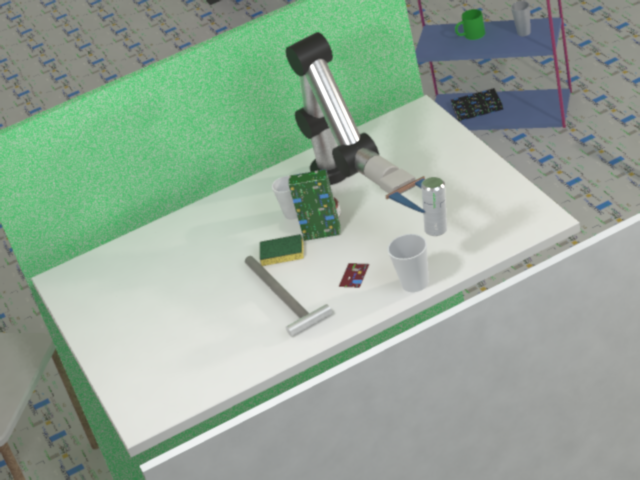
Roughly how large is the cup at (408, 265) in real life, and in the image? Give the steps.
True size ~ 13.1 cm
Opposite edges: (406, 234), (410, 291)
Apparent size = sqrt((410 - 406)**2 + (291 - 234)**2) = 57 px
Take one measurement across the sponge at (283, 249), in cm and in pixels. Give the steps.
True size ~ 10.8 cm
Opposite edges: (259, 254), (302, 246)
Apparent size = sqrt((302 - 259)**2 + (254 - 246)**2) = 44 px
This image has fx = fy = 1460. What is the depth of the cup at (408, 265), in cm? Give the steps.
Depth = focal length * true size / apparent size = 1460 * 13.1 / 57 = 335.5 cm
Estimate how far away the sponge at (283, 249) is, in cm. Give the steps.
Depth = focal length * true size / apparent size = 1460 * 10.8 / 44 = 358.4 cm
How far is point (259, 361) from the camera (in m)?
3.304
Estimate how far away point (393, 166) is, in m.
3.426
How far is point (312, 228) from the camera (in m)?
3.588
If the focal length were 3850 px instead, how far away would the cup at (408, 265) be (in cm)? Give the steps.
Depth = focal length * true size / apparent size = 3850 * 13.1 / 57 = 884.8 cm
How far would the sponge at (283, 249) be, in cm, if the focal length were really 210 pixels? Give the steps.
Depth = focal length * true size / apparent size = 210 * 10.8 / 44 = 51.5 cm
